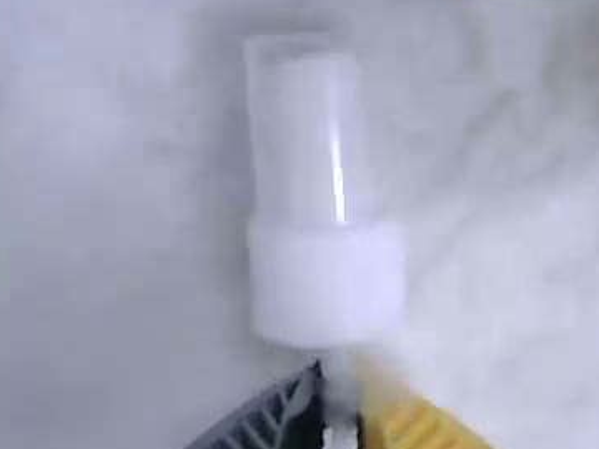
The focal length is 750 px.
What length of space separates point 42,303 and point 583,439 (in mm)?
97

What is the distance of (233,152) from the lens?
0.402 ft

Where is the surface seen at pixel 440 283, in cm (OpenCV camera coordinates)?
(2.4, 1.0, 12.4)

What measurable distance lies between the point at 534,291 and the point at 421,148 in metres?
0.031

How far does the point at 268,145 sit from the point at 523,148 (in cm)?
4.0

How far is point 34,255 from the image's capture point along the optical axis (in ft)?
0.425

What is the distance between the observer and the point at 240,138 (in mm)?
122

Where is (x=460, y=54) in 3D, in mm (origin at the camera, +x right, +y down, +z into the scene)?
(25, -26, 116)

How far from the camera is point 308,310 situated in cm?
11.4

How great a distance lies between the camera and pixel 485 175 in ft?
0.393

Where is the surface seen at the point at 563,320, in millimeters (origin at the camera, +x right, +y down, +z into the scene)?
(45, 16, 124)

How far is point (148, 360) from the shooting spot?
0.434 feet

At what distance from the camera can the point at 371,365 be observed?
0.128m

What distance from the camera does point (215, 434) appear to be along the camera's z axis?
10.7cm

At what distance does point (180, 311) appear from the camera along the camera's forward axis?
130 mm

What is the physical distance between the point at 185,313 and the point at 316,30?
0.168ft

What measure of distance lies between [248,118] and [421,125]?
0.089 ft

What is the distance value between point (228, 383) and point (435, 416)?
0.039 metres
